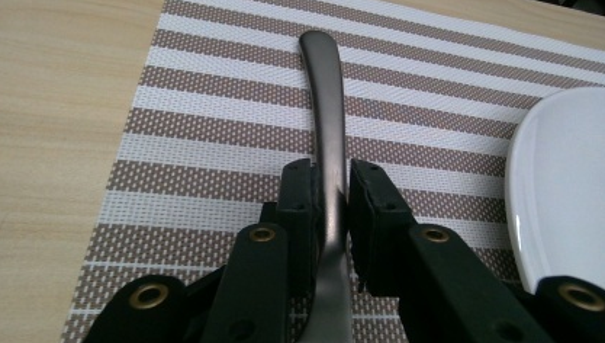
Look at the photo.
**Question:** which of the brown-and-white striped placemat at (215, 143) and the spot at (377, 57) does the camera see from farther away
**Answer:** The spot at (377, 57)

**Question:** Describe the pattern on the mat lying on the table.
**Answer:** It has alternating brown and white stripes with a woven texture.

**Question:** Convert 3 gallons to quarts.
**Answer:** 12 quarts

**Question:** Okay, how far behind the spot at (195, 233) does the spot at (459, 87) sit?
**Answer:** Approximately 6.4 centimetres

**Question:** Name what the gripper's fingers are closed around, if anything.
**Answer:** a metal utensil handle

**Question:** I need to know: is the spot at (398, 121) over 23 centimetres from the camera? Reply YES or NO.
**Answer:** NO

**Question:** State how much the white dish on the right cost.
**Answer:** can't tell from the photo

